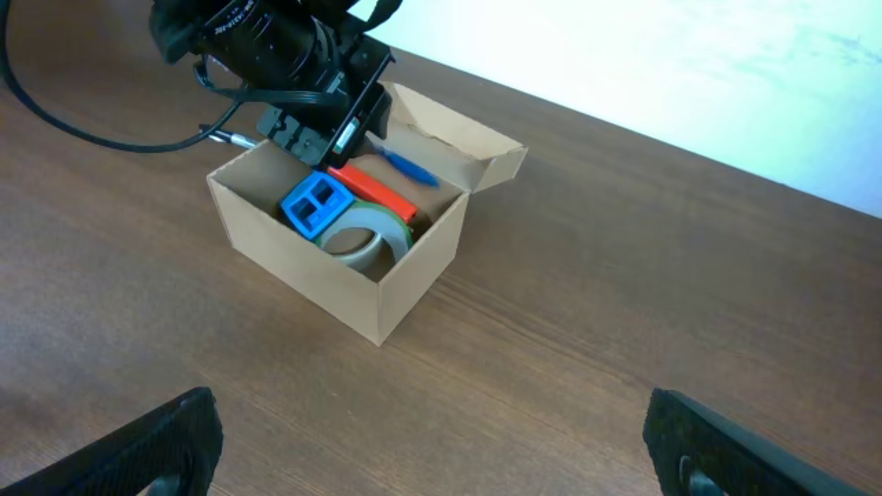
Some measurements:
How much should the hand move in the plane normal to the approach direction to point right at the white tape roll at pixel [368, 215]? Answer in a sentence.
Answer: To center the white tape roll at pixel [368, 215] on the tool axis, the gripper moves 0.066 m left and 0.077 m down.
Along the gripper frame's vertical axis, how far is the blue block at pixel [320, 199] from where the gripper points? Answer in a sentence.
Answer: The up/down offset of the blue block at pixel [320, 199] from the tool axis, in the gripper frame, is 0.059 m down.
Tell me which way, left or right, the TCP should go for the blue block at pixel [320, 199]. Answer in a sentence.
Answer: In the photo, the blue block at pixel [320, 199] is found to the left of the gripper.
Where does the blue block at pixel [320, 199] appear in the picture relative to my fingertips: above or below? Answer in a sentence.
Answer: In the picture, the blue block at pixel [320, 199] is above the fingertips.
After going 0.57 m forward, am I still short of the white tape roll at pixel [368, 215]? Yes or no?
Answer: no
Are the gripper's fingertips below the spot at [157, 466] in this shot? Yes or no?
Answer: No.
